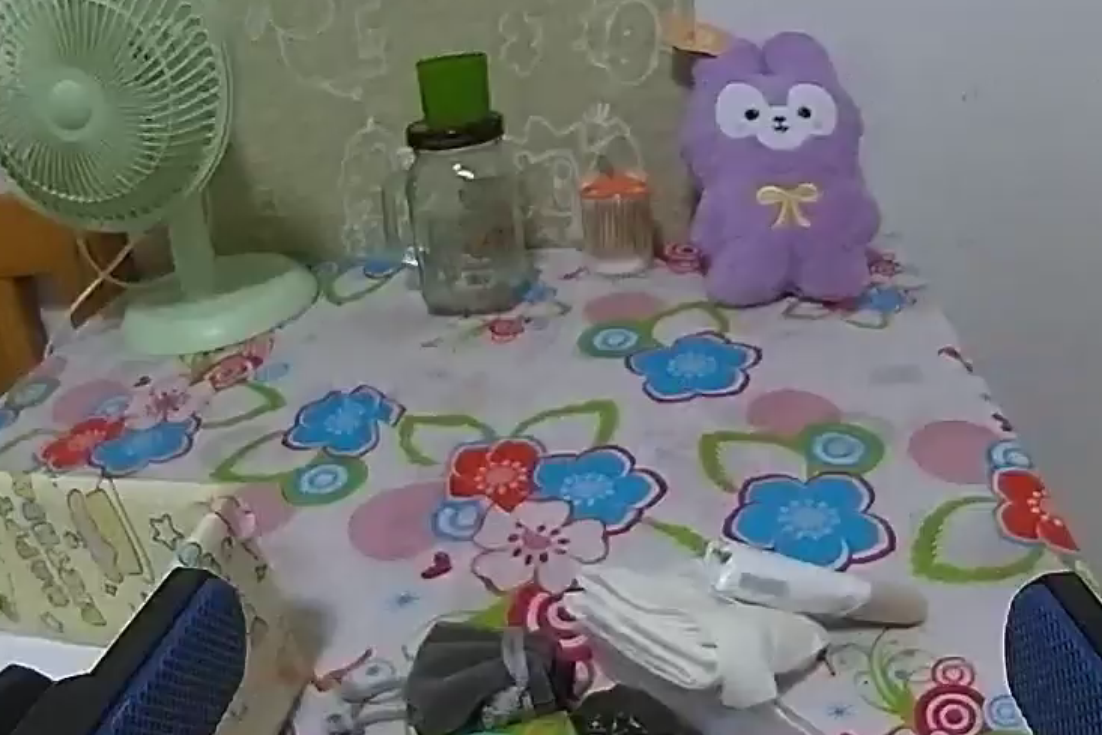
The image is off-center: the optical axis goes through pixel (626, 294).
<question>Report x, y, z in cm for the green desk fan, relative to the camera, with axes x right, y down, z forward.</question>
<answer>(-34.3, -17.6, 52.1)</answer>
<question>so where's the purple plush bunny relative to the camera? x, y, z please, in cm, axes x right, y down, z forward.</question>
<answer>(11.2, -13.6, 66.0)</answer>
